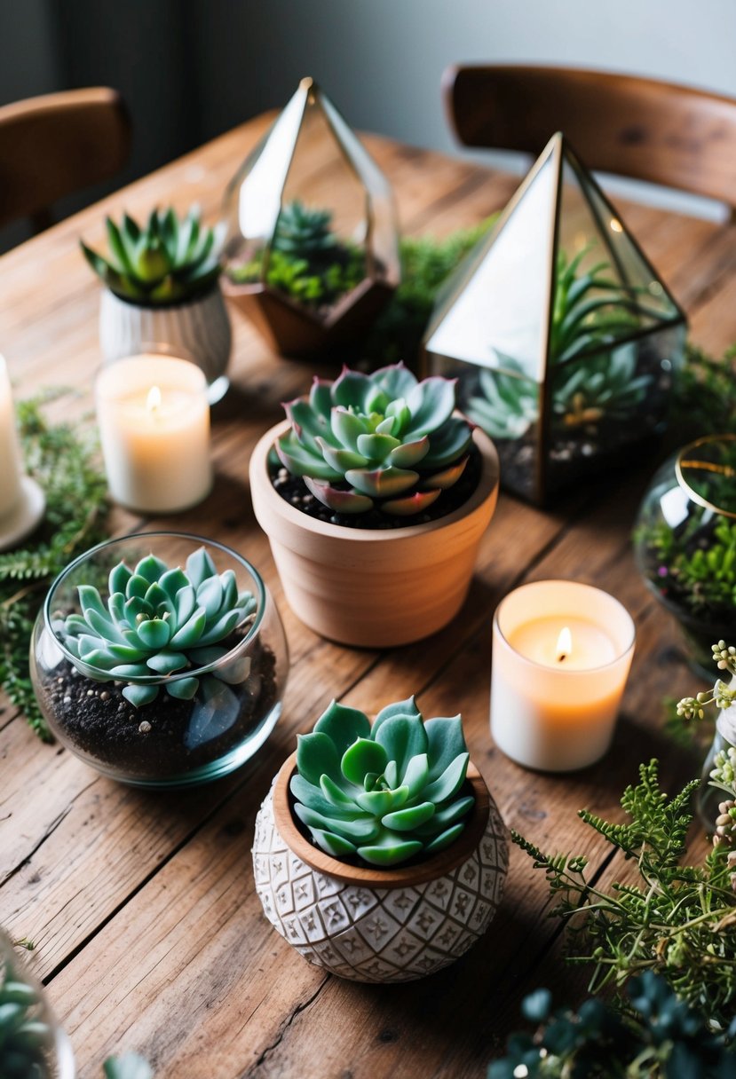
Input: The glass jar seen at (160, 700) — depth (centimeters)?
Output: 84.2
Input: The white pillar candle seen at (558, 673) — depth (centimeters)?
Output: 85.5
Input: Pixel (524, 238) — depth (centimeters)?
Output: 102.4
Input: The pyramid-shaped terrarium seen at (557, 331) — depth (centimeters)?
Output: 100.9
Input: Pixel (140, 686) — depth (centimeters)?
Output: 83.0
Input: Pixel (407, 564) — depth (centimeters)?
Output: 90.2
